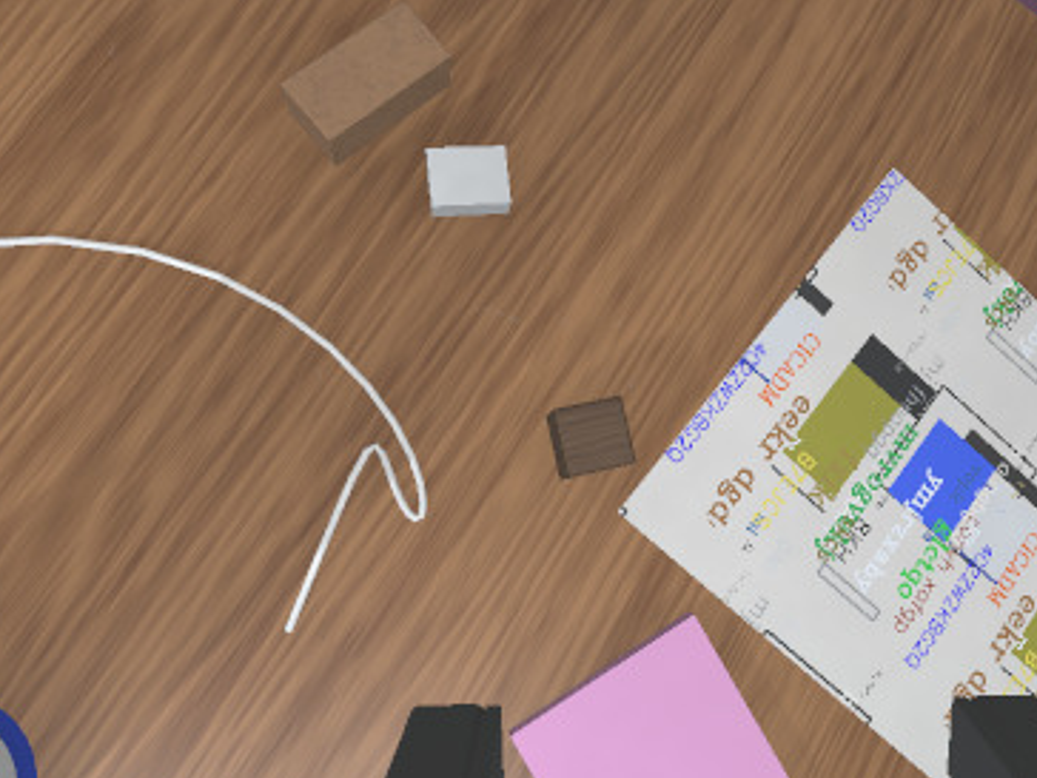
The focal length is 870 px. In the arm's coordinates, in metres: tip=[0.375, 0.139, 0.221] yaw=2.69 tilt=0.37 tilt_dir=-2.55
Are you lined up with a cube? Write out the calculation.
Cube: at (591, 437)
Spot straight below the gripper: (542, 601)
Offset right in the picture ≈ 0.016 m
Offset up in the picture ≈ 0.064 m
Picture right, in the arm's axes = (cos(yaw), sin(yaw)) = (cos(2.69), sin(2.69)) = (-0.900, 0.436)
Picture up, in the arm's axes = (-sin(yaw), cos(yaw)) = (-0.436, -0.900)
Move = offset right * picture right + offset up * picture up = 0.016 * (-0.900, 0.436) + 0.064 * (-0.436, -0.900) = (-0.042, -0.051) m
Goal = tip + move = (0.375, 0.139) + (-0.042, -0.051) = (0.333, 0.088) m
Length of the move = sqrt((-0.042)^2 + (-0.051)^2) = 0.066 m
Lined up (within 0.02 m)? 0.066 >= 0.02, so no
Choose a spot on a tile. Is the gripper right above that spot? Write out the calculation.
Tile: at (653, 768)
Spot straight below the gripper: (542, 601)
Offset right in the picture ≈ 0.043 m
Offset up in the picture ≈ -0.066 m
Picture right, in the arm's axes = (cos(yaw), sin(yaw)) = (cos(2.69), sin(2.69)) = (-0.900, 0.436)
Picture up, in the arm's axes = (-sin(yaw), cos(yaw)) = (-0.436, -0.900)
Move = offset right * picture right + offset up * picture up = 0.043 * (-0.900, 0.436) + (-0.066) * (-0.436, -0.900) = (-0.010, 0.078) m
Goal = tip + move = (0.375, 0.139) + (-0.010, 0.078) = (0.365, 0.217) m
Length of the move = sqrt((-0.010)^2 + 0.078^2) = 0.079 m
Lined up (within 0.02 m)? 0.079 >= 0.02, so no
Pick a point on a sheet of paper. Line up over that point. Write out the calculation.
Sheet of paper: at (972, 514)
Spot straight below the gripper: (542, 601)
Offset right in the picture ≈ 0.197 m
Offset up in the picture ≈ 0.033 m
Picture right, in the arm's axes = (cos(yaw), sin(yaw)) = (cos(2.69), sin(2.69)) = (-0.900, 0.436)
Picture up, in the arm's axes = (-sin(yaw), cos(yaw)) = (-0.436, -0.900)
Move = offset right * picture right + offset up * picture up = 0.197 * (-0.900, 0.436) + 0.033 * (-0.436, -0.900) = (-0.192, 0.056) m
Goal = tip + move = (0.375, 0.139) + (-0.192, 0.056) = (0.183, 0.195) m
Length of the move = sqrt((-0.192)^2 + 0.056^2) = 0.200 m
Already lined up (within 0.02 m)? 0.200 >= 0.02, so no
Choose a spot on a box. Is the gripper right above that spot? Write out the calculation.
Box: at (368, 81)
Spot straight below the gripper: (542, 601)
Offset right in the picture ≈ -0.071 m
Offset up in the picture ≈ 0.202 m
Picture right, in the arm's axes = (cos(yaw), sin(yaw)) = (cos(2.69), sin(2.69)) = (-0.900, 0.436)
Picture up, in the arm's axes = (-sin(yaw), cos(yaw)) = (-0.436, -0.900)
Move = offset right * picture right + offset up * picture up = -0.071 * (-0.900, 0.436) + 0.202 * (-0.436, -0.900) = (-0.024, -0.213) m
Goal = tip + move = (0.375, 0.139) + (-0.024, -0.213) = (0.351, -0.074) m
Length of the move = sqrt((-0.024)^2 + (-0.213)^2) = 0.214 m
Lined up (within 0.02 m)? 0.214 >= 0.02, so no
